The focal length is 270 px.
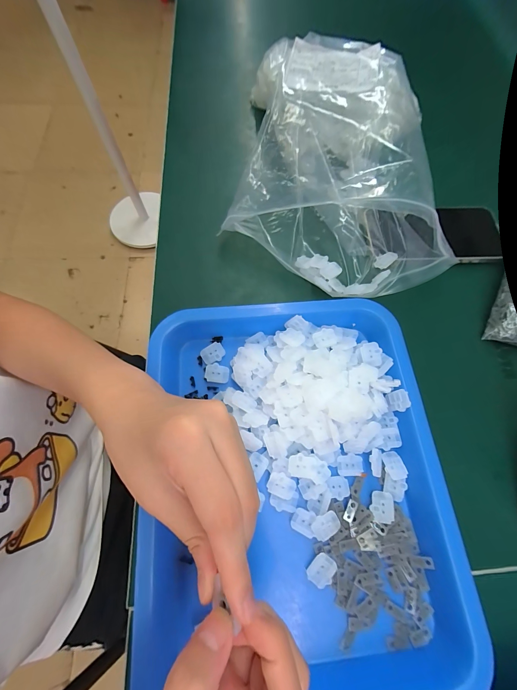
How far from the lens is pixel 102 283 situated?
3.508 feet

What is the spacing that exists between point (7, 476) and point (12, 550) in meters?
0.081

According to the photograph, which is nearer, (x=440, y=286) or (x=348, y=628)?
(x=348, y=628)

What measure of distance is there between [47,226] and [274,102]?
1252 millimetres

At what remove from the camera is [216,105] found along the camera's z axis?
0.397 metres

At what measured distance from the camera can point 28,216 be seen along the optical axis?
1159 millimetres

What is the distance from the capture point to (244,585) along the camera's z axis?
0.119 metres

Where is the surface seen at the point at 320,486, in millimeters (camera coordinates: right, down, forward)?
(48, 110, 213)

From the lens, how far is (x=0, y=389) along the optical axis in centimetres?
26.0

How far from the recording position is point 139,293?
106.5 cm

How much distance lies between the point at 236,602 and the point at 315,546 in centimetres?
11.4

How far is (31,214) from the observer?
115.6 centimetres

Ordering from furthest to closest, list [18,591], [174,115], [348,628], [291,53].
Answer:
[174,115], [291,53], [18,591], [348,628]

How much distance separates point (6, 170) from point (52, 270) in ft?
1.780

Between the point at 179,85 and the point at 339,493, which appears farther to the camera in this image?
the point at 179,85

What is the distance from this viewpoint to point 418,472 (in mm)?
228

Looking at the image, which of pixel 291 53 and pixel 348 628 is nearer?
pixel 348 628

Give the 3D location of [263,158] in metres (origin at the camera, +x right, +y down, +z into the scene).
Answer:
(0.006, -0.208, 0.307)

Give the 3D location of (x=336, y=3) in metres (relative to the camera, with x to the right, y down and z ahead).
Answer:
(0.167, -0.731, 0.588)

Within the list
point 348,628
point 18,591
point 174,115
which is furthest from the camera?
point 174,115

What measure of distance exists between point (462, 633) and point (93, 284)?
1.261m

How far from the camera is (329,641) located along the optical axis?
19.2 cm

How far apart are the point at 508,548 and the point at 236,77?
2.062ft
